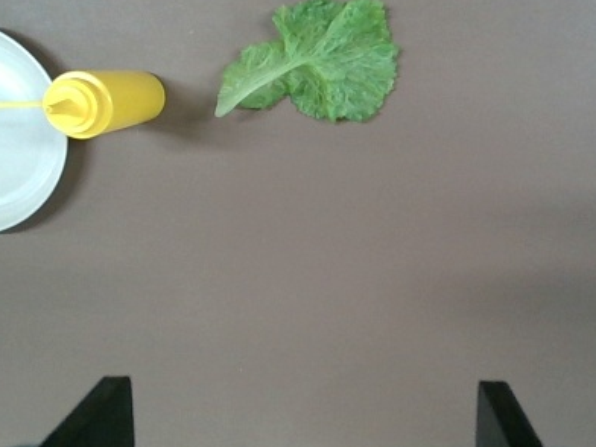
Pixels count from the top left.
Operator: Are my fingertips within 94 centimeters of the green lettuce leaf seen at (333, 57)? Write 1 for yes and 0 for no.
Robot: 1
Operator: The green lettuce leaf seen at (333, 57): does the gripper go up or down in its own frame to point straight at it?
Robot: up
